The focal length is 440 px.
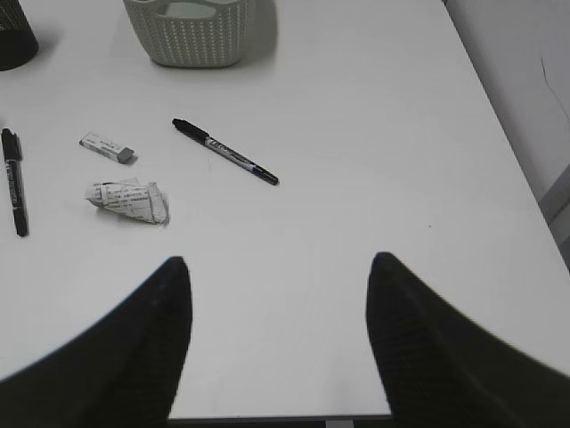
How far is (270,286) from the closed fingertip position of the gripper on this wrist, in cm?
25.4

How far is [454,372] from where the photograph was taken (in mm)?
70

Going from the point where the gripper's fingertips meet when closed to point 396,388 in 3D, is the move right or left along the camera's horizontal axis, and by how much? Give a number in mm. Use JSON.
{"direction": "right", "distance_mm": 26}

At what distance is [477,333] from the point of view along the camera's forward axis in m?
0.081

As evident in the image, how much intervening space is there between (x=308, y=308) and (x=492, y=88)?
1.252ft

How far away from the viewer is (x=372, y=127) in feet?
1.616

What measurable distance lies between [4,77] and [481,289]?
0.566 m

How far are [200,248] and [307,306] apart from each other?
0.353 feet

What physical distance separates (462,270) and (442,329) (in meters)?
0.332

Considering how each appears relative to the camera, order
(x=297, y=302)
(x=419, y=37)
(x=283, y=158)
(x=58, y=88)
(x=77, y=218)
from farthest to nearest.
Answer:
(x=419, y=37)
(x=58, y=88)
(x=283, y=158)
(x=77, y=218)
(x=297, y=302)

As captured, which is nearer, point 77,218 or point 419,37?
point 77,218

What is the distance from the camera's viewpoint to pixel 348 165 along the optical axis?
45.7 cm

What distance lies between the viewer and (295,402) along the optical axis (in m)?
0.317

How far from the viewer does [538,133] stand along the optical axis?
0.464 meters

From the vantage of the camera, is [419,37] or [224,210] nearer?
[224,210]

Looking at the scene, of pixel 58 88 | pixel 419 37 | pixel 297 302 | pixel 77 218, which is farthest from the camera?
pixel 419 37

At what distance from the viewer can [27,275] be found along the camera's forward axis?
369 millimetres

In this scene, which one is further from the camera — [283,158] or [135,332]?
[283,158]

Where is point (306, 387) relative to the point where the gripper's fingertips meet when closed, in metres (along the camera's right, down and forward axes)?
(0.016, 0.114, 0.202)

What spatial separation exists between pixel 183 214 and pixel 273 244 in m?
0.092

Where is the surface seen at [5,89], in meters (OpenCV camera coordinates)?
(-0.324, -0.124, 0.508)

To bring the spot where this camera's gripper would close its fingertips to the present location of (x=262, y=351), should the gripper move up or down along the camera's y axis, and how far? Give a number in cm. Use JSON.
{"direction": "down", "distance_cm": 9.3}

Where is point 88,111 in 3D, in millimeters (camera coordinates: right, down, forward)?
(-221, -96, 491)

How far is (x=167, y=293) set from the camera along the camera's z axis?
0.318 ft

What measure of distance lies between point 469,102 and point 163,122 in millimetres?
358

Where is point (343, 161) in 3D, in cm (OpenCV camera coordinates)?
(5.9, -3.8, 46.0)

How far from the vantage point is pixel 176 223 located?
15.95 inches
